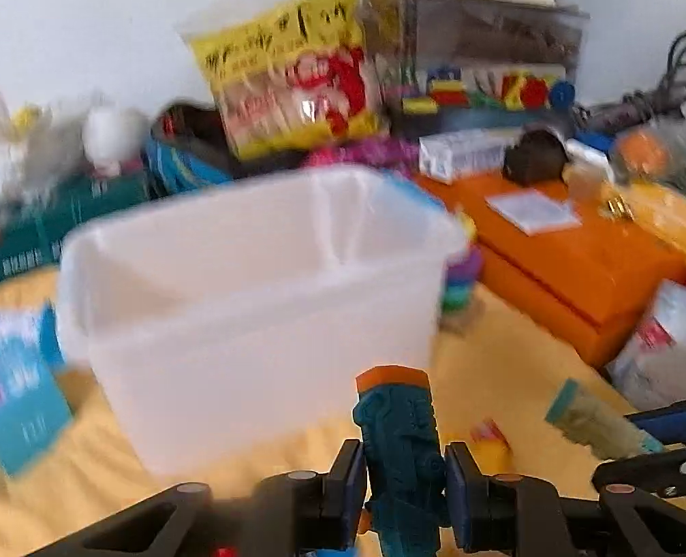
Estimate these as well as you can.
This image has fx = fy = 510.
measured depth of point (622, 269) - 14.9 in.
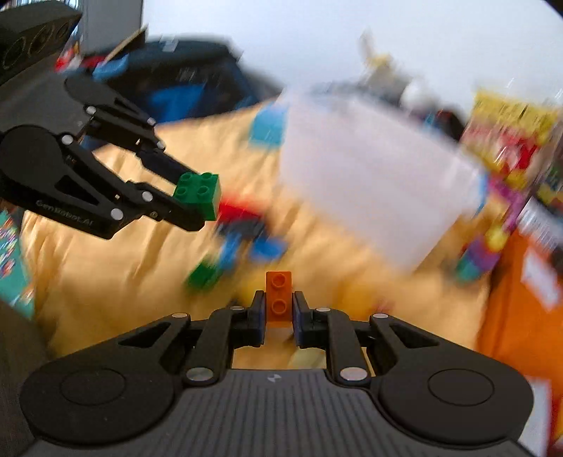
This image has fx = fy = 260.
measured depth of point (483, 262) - 10.4 in.
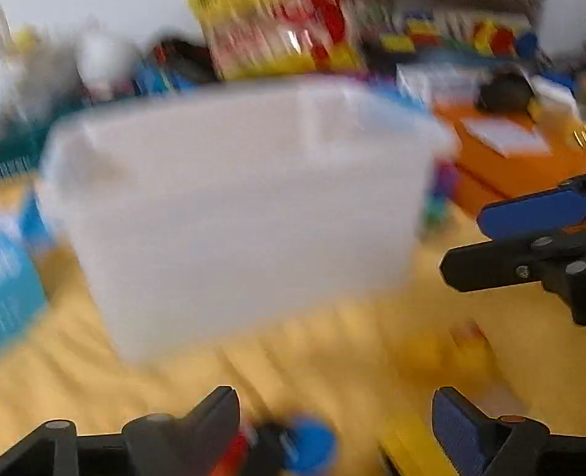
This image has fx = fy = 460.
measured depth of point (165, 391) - 10.4 in.
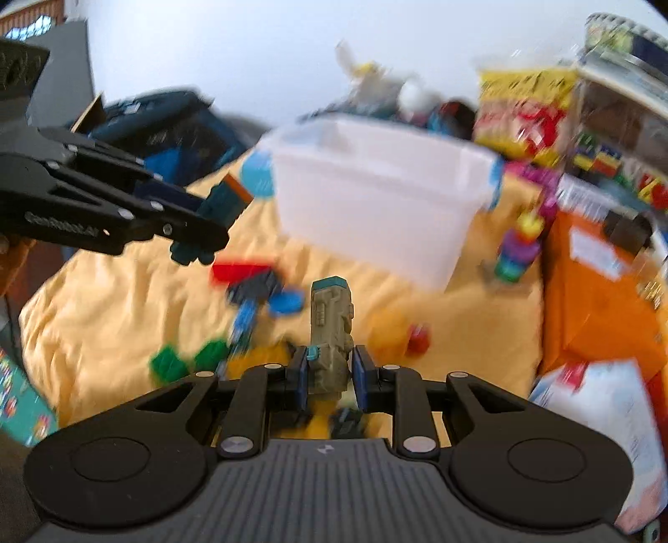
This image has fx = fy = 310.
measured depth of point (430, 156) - 15.3 in.
